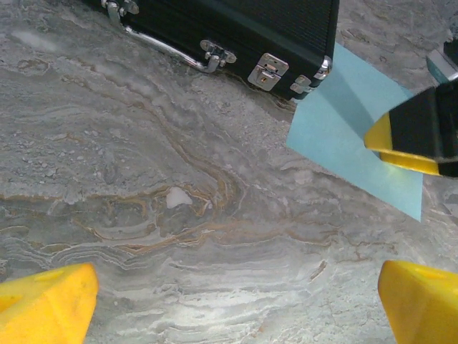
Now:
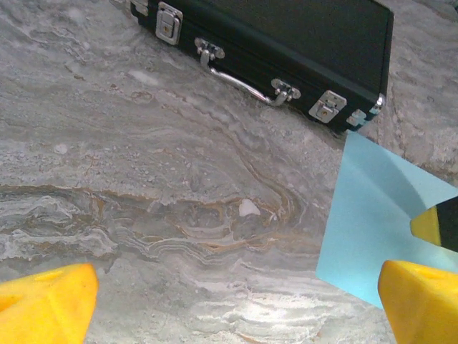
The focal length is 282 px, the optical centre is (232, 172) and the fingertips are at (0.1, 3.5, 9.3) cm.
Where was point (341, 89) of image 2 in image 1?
[281, 51]
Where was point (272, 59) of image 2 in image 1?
[197, 14]
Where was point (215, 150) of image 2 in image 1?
[135, 131]
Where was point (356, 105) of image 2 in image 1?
[299, 70]
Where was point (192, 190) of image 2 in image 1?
[106, 183]
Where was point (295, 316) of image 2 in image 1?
[234, 314]
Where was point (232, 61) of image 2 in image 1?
[150, 17]
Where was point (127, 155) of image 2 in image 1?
[16, 144]
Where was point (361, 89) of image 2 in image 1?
[303, 51]
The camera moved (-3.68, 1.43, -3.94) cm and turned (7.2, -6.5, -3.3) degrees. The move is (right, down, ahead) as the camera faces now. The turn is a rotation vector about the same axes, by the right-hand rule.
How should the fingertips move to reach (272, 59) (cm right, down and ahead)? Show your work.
In image 1: (197, 14)
Lens distortion: small
Without the rotation = (197, 14) rotated by (-7.2, 6.5, 3.3) degrees = (238, 58)
Shift in x = 238 - 272 = -34 px
Pixels from centre = 238 - 232 = 6 px
Depth = (focal length * move right - pixels from centre * move ahead) / shift = (282 * (-3.68) - 6 * (-3.94)) / (-34) = (-1037.76 - (-23.64)) / (-34) = -1014.12 / (-34) = 29.8 cm
Right of the camera = (x - centre x) * depth / focal length = (272 - 232) * 29.8 / 282 = 4.2 cm
Down from the camera = (y - centre y) * depth / focal length = (59 - 172) * 29.8 / 282 = -11.9 cm
From the fingertips = (right, down, depth) - fingertips = (4.2, -11.9, 29.8) - (0.1, 3.5, 9.3) = (4.1, -15.4, 20.5) cm
Is that point where the fingertips would close? no
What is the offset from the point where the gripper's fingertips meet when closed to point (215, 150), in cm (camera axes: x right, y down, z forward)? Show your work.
In image 1: (135, 131)
Lens distortion: small
Without the rotation = (135, 131) rotated by (-7.2, 6.5, 3.3) degrees = (172, 163)
Shift in x = 172 - 215 = -43 px
Pixels from centre = 172 - 232 = -60 px
Depth = (focal length * move right - pixels from centre * move ahead) / shift = (282 * (-3.68) - (-60) * (-3.94)) / (-43) = (-1037.76 - 236.4) / (-43) = -1274.16 / (-43) = 29.6 cm
Right of the camera = (x - centre x) * depth / focal length = (215 - 232) * 29.6 / 282 = -1.8 cm
Down from the camera = (y - centre y) * depth / focal length = (150 - 172) * 29.6 / 282 = -2.3 cm
From the fingertips = (right, down, depth) - fingertips = (-1.8, -2.3, 29.6) - (0.1, 3.5, 9.3) = (-1.9, -5.8, 20.3) cm
Is that point where the fingertips would close? no
